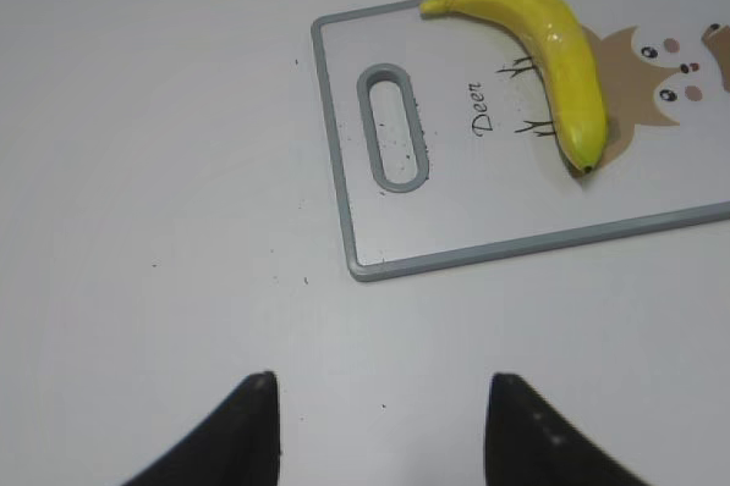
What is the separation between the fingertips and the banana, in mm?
~381 millimetres
